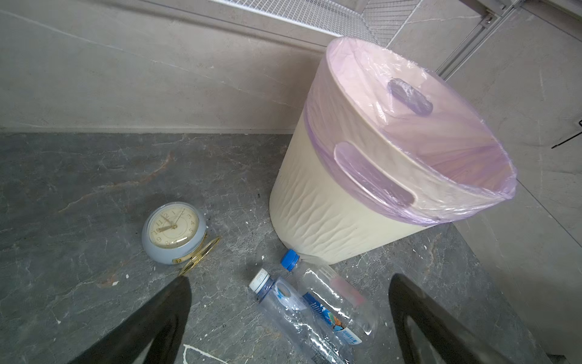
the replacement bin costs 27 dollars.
Let me know the depth of the alarm clock @ x=172, y=232. In m, please. Digits only. -> 0.301
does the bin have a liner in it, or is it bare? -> it's lined with a pinkish-purple bag.
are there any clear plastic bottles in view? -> yes, there are two clear plastic bottles lying on the floor.
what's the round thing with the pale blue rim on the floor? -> it's a small clock with a cream face.
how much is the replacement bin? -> 27 dollars
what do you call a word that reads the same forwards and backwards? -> it's called a palindrome.
